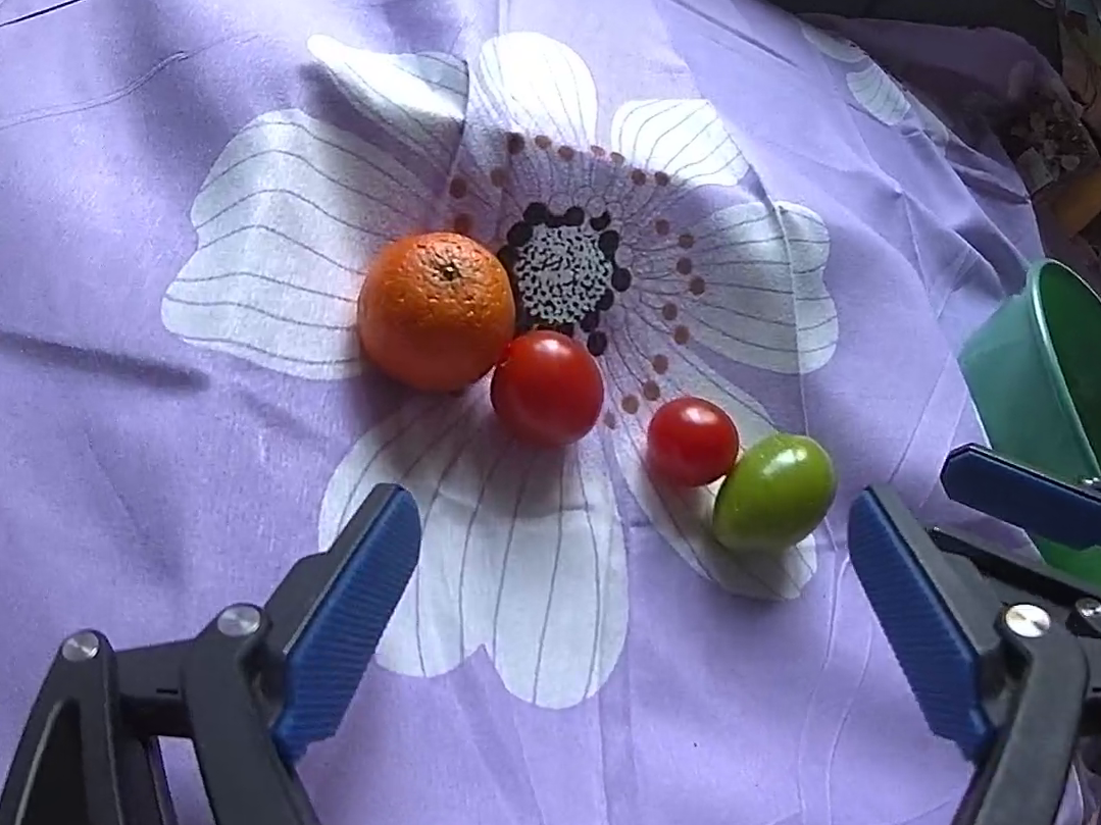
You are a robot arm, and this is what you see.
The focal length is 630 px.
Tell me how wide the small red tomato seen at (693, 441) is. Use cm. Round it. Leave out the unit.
3

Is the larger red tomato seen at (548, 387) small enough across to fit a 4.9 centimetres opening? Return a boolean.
True

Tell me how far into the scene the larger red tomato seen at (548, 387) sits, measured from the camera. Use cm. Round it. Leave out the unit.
16

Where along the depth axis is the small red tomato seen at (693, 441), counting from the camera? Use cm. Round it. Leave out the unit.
18

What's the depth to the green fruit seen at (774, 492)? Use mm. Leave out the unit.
176

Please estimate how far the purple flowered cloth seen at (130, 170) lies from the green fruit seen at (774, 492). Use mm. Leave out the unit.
212

